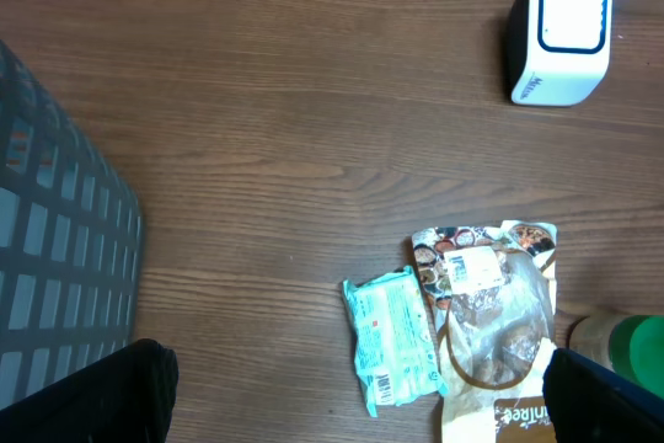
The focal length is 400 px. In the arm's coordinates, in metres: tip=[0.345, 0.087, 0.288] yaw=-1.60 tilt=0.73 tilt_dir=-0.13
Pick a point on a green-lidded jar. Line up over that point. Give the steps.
Green-lidded jar: pixel (647, 346)
Where the gripper would land: (327, 341)
Error right in the picture: about 0.255 m
Error up in the picture: about -0.002 m
Picture right, in the arm's axes = (cos(yaw), sin(yaw)) = (cos(-1.60), sin(-1.60)) = (-0.029, -1.000)
Picture up, in the arm's axes = (-sin(yaw), cos(yaw)) = (1.000, -0.029)
Move = error right * picture right + error up * picture up = 0.255 * (-0.029, -1.000) + (-0.002) * (1.000, -0.029) = (-0.009, -0.255) m
Goal = tip + move = (0.345, 0.087) + (-0.009, -0.255) = (0.336, -0.168) m
Distance to move = sqrt((-0.009)^2 + (-0.255)^2) = 0.255 m
Lined up before moving (within 0.02 m)? 0.255 >= 0.02, so no
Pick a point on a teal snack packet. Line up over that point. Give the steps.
Teal snack packet: pixel (396, 367)
Where the gripper would land: (327, 341)
Error right in the picture: about 0.063 m
Error up in the picture: about -0.022 m
Picture right, in the arm's axes = (cos(yaw), sin(yaw)) = (cos(-1.60), sin(-1.60)) = (-0.029, -1.000)
Picture up, in the arm's axes = (-sin(yaw), cos(yaw)) = (1.000, -0.029)
Move = error right * picture right + error up * picture up = 0.063 * (-0.029, -1.000) + (-0.022) * (1.000, -0.029) = (-0.024, -0.062) m
Goal = tip + move = (0.345, 0.087) + (-0.024, -0.062) = (0.321, 0.025) m
Distance to move = sqrt((-0.024)^2 + (-0.062)^2) = 0.066 m
Lined up before moving (within 0.02 m)? 0.066 >= 0.02, so no
